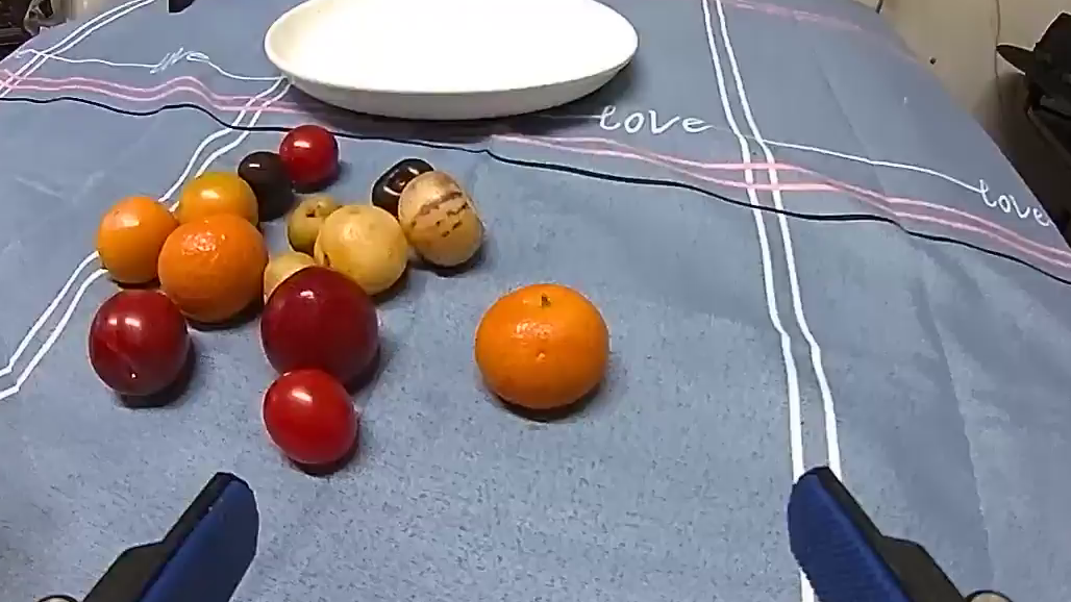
Would pulling the red tomato at pixel (310,420) toward the orange at pixel (542,344) mean dragging it to the right in the image?
A. yes
B. no
A
If a visual-servo error is the red tomato at pixel (310,420)'s pixel position minus the orange at pixel (542,344)'s, does the x part of that error point right or left?
A. right
B. left
B
